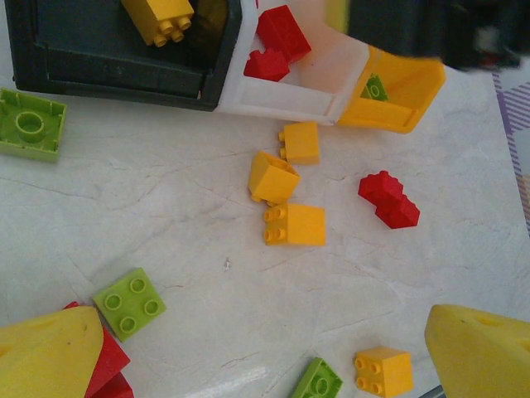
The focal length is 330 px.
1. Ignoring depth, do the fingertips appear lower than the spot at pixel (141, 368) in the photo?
no
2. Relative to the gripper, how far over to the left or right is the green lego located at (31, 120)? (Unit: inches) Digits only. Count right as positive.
-5.2
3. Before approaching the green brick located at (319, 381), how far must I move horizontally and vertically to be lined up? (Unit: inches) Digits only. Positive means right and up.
[1.9, -7.1]
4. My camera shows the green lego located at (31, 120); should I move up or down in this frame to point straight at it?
up
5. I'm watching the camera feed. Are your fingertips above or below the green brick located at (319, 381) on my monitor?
above
